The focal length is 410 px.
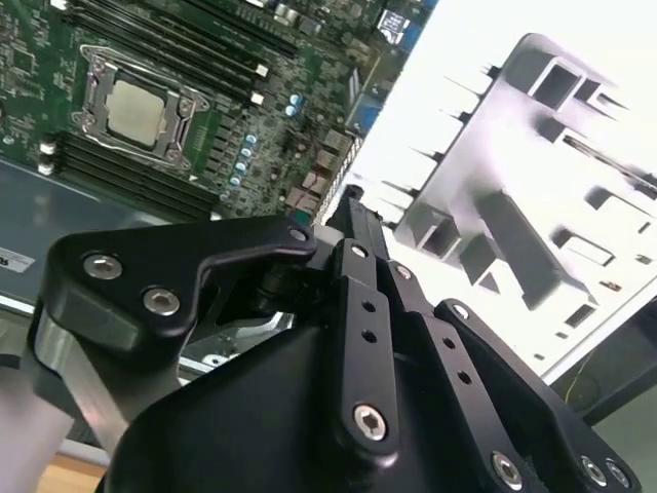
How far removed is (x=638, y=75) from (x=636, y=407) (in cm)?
193.1

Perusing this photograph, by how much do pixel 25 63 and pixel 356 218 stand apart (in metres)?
0.323

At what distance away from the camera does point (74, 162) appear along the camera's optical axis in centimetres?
35.3

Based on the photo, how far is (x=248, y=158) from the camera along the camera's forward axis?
349 millimetres

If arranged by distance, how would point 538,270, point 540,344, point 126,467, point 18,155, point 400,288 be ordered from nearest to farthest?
point 126,467 → point 400,288 → point 538,270 → point 18,155 → point 540,344

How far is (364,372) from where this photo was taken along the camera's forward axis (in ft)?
0.244

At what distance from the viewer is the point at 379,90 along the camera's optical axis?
211 millimetres

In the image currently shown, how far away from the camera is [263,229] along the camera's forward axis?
0.110m

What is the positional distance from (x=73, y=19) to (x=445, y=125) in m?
0.297

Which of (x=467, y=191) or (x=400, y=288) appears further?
(x=467, y=191)

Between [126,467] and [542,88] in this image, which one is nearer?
[126,467]

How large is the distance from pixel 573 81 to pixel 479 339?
0.847 ft

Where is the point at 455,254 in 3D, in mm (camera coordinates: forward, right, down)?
(408, 129, 11)

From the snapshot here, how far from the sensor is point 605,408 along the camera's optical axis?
180.8 centimetres

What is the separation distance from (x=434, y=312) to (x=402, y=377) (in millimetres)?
37

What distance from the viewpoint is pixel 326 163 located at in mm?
333

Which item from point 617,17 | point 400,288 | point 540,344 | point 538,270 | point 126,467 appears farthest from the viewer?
point 540,344

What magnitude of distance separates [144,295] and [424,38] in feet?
0.476

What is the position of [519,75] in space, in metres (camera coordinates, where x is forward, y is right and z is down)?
(0.306, 0.147, -0.128)

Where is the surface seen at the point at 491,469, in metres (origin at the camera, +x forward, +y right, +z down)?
(0.063, 0.026, 0.036)

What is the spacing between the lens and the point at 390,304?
0.115 meters

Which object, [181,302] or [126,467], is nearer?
[126,467]

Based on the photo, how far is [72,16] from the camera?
291 millimetres
